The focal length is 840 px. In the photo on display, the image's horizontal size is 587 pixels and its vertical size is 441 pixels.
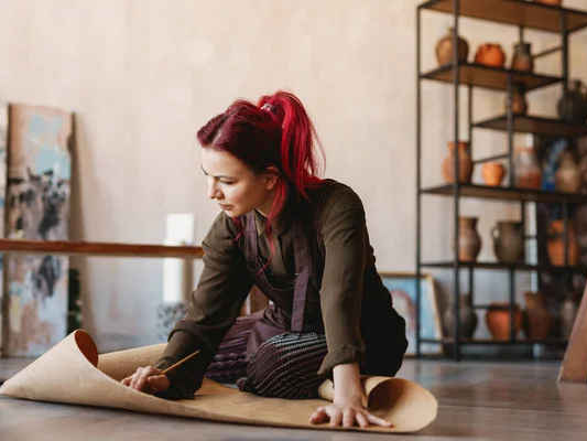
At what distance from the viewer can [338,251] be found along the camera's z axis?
1.74 metres

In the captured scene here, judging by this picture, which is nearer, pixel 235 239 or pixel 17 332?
pixel 235 239

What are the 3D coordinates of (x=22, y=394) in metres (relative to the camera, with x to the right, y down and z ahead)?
(-0.63, 0.41, 1.97)

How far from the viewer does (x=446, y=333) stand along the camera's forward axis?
4.92 meters

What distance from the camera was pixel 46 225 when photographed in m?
4.06

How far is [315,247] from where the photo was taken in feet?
6.31

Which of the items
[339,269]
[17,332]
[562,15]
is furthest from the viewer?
[562,15]

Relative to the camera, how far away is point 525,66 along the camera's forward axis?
493 centimetres

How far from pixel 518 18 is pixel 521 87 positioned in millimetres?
417

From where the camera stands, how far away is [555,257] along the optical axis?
200 inches

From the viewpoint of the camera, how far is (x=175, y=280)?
13.7ft

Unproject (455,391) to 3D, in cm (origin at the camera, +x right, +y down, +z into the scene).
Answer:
(51, 54, 262)

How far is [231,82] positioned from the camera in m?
4.59

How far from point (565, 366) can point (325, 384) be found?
54.8 inches

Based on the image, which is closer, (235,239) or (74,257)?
(235,239)

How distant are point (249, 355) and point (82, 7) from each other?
2.53 metres

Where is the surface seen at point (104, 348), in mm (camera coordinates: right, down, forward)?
(-931, 630, 4119)

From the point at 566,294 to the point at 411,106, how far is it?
1478 millimetres

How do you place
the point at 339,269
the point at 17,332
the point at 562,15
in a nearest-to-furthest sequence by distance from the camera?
the point at 339,269
the point at 17,332
the point at 562,15

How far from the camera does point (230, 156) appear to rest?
1747 mm

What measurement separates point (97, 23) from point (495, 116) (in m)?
2.51

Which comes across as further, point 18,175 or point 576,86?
point 576,86

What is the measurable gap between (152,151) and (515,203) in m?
2.38
